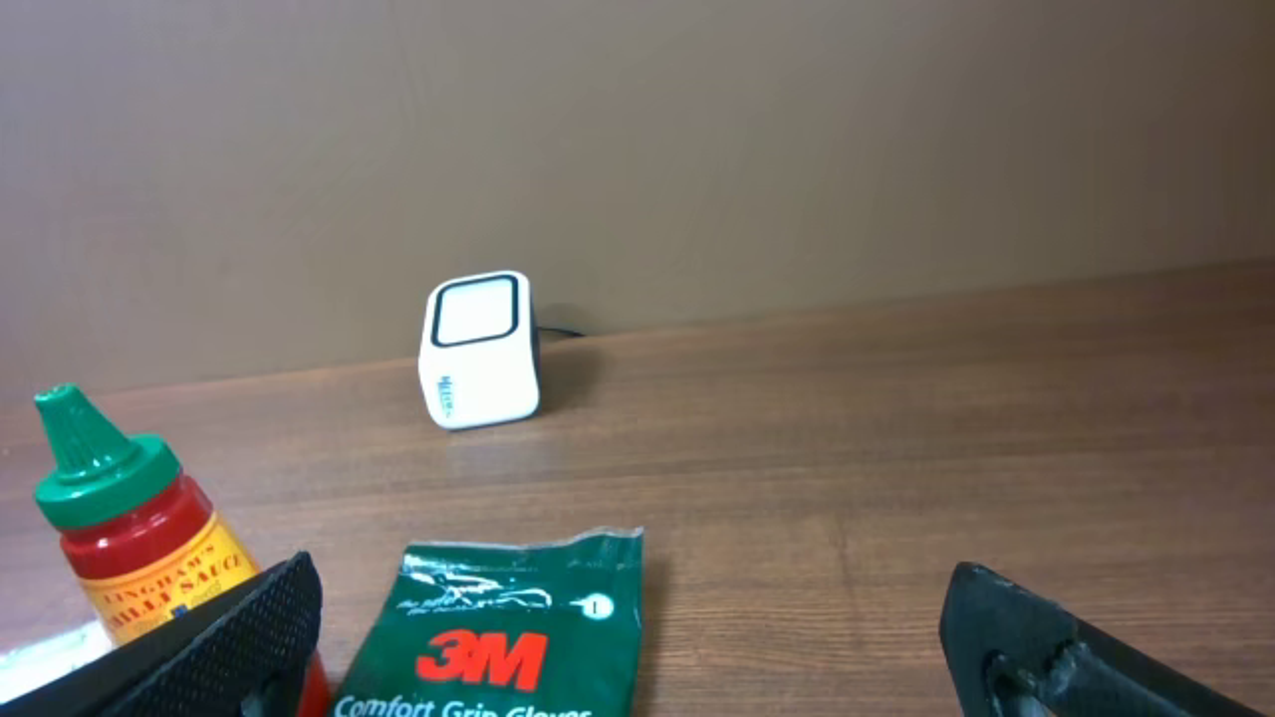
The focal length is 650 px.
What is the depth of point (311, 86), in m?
0.554
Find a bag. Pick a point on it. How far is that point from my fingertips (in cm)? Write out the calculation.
Where the fingertips would meet: at (630, 593), depth ≈ 9.5 cm
Bag: at (507, 630), depth ≈ 30.6 cm
Forward = object depth − fingertip depth = 30.6 − 9.5 = 21.1 cm
Right of the fingertips ≈ -5.9 cm
Down from the fingertips ≈ 9.6 cm
Total distance = √(forward² + right² + down²) = √(21.1² + (-5.9)² + 9.6²) = 23.9 cm
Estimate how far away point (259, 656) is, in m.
0.080
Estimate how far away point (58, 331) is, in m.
0.686
